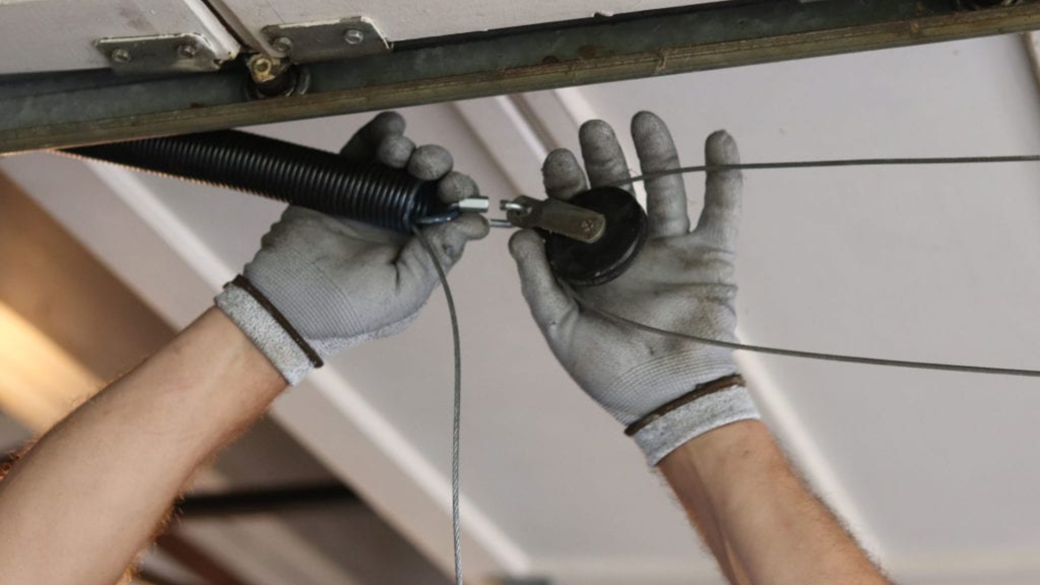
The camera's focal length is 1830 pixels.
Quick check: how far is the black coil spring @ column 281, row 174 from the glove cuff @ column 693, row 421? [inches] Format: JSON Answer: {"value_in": 13}
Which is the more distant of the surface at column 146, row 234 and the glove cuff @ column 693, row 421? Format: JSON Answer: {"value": "surface at column 146, row 234"}
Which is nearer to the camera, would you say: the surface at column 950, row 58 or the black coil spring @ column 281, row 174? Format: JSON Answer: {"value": "black coil spring @ column 281, row 174"}
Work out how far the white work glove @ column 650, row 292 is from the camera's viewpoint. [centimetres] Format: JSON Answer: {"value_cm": 127}
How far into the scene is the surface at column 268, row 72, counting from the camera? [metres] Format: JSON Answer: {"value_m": 1.08}
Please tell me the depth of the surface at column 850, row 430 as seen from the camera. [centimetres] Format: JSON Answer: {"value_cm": 178}
